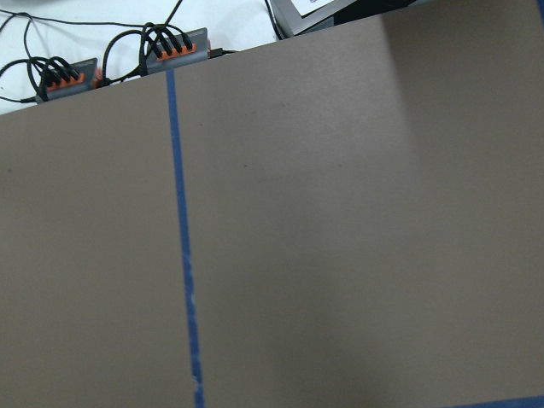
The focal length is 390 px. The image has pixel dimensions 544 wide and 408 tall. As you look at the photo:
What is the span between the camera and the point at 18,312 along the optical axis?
0.441 metres

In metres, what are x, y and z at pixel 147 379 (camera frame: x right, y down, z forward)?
(-0.126, 0.177, 0.399)

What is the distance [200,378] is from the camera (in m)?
0.390

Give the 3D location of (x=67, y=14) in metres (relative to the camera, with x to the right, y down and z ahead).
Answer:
(-0.332, -0.310, 0.641)

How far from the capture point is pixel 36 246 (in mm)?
453

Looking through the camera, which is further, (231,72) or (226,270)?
(231,72)

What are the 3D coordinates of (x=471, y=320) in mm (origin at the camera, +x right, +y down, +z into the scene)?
(181, 105, 356)

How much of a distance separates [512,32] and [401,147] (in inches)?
6.50

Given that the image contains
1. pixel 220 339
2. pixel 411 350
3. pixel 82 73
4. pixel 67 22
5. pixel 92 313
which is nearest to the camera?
pixel 411 350

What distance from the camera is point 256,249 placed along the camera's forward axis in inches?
15.94

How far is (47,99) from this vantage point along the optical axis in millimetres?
555

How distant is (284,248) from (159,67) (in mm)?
309

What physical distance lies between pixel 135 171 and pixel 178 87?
109 mm

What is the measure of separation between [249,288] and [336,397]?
129 mm

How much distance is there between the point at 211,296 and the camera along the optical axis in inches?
15.90

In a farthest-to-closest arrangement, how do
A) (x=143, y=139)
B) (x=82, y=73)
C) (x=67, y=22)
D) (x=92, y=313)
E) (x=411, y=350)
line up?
(x=67, y=22) → (x=82, y=73) → (x=143, y=139) → (x=92, y=313) → (x=411, y=350)

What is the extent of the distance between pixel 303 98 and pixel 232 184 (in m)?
0.121

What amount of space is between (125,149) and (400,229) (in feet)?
1.036

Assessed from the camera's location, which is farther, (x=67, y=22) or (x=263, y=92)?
(x=67, y=22)

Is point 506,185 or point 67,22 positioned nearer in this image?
point 506,185

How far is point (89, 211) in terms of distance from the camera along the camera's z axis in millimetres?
449

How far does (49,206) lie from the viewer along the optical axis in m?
0.460

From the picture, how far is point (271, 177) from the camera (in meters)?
0.417
